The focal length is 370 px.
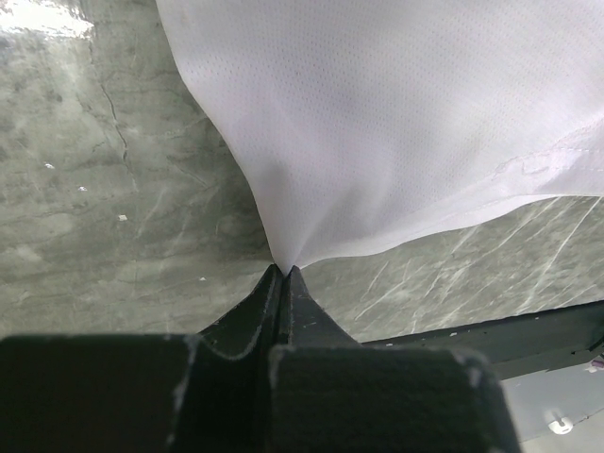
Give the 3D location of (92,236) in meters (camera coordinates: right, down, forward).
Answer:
(-0.071, 0.003, 0.126)

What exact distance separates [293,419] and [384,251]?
0.151 metres

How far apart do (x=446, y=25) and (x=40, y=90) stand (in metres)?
0.109

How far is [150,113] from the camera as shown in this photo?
0.102 m

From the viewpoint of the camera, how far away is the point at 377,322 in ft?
0.734

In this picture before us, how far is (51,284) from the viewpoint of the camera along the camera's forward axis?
13.6 cm

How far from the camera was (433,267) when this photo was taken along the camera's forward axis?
0.197 meters

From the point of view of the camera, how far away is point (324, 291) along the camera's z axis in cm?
18.5

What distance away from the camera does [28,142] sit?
0.099 meters

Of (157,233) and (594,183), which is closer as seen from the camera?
(157,233)

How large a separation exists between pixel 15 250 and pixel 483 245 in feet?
0.676

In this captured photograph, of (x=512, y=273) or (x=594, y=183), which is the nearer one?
(x=594, y=183)

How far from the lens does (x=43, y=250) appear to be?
12.5 centimetres

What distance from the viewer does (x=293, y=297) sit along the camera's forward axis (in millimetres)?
105

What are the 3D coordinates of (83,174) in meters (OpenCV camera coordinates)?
(-0.065, -0.016, 0.109)

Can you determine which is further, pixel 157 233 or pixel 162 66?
pixel 157 233

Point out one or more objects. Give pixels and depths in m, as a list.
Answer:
- cloth [377,124]: 0.120 m

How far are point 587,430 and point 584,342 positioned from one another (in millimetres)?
729
